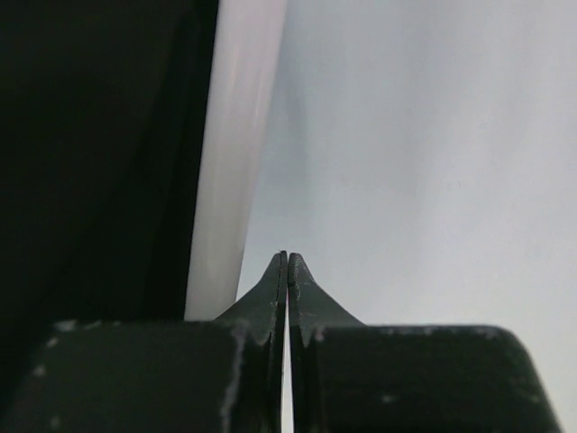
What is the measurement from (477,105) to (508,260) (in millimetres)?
77

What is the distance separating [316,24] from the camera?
0.159m

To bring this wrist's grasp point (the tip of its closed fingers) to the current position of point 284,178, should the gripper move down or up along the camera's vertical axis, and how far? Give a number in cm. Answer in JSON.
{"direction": "up", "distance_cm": 3.9}

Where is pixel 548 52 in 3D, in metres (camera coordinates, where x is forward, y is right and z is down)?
(0.144, 0.106, -0.069)

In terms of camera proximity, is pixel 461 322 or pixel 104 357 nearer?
pixel 104 357

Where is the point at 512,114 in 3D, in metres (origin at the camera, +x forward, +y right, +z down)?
(0.154, 0.097, -0.046)

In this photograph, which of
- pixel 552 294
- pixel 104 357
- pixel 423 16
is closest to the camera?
pixel 104 357

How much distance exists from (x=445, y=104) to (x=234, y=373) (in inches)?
6.30

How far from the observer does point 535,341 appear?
0.183 meters

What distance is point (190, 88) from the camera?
0.615 feet

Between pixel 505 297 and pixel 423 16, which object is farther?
pixel 505 297

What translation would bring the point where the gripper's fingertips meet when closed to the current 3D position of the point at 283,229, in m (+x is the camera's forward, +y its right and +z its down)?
(0.046, -0.003, -0.012)

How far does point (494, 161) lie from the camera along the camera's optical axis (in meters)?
0.161

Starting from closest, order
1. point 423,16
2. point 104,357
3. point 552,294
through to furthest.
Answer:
point 104,357
point 423,16
point 552,294

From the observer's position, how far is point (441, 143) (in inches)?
6.45

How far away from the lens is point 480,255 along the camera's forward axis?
0.577 ft

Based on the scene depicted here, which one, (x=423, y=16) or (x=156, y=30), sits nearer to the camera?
(x=423, y=16)

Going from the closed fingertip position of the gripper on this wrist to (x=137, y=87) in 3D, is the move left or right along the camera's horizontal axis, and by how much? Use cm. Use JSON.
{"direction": "left", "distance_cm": 7.8}

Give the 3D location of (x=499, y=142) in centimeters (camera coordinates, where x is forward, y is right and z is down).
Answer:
(15.8, 9.4, -3.5)

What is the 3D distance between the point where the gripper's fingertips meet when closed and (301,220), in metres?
0.046

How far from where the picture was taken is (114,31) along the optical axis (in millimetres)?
174

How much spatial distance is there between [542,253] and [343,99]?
0.121m

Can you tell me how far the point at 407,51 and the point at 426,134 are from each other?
0.038 meters

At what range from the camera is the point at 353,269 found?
193 millimetres

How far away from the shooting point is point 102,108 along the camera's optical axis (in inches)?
7.08

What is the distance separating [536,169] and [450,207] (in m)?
0.040

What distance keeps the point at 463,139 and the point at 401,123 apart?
0.029m
